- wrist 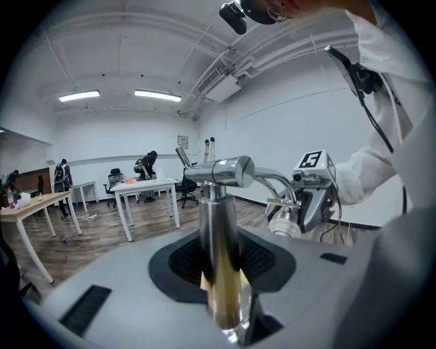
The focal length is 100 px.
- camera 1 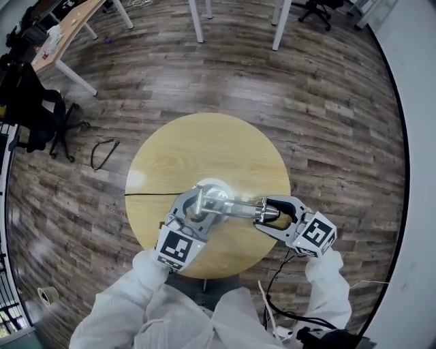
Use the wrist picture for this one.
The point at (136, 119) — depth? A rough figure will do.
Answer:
2.9 m
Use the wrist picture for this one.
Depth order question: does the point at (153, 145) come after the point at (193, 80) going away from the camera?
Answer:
Yes
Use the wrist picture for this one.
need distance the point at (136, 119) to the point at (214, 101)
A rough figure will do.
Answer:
2.9 m
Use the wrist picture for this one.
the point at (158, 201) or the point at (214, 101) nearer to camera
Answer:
The point at (158, 201)
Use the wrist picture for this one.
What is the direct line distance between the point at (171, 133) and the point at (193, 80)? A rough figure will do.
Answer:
2.1 m
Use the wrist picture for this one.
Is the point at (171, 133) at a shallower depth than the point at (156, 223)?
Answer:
No
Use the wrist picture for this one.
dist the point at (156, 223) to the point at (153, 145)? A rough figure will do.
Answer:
3.0 m
